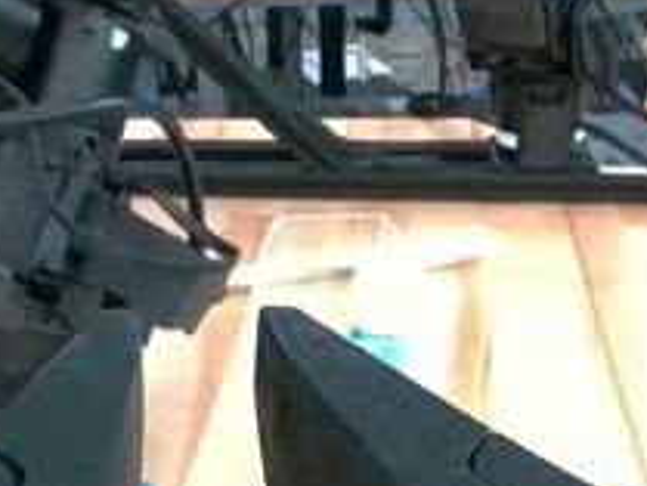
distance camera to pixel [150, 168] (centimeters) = 76.1
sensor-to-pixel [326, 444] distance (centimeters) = 8.9
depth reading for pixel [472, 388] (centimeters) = 51.0
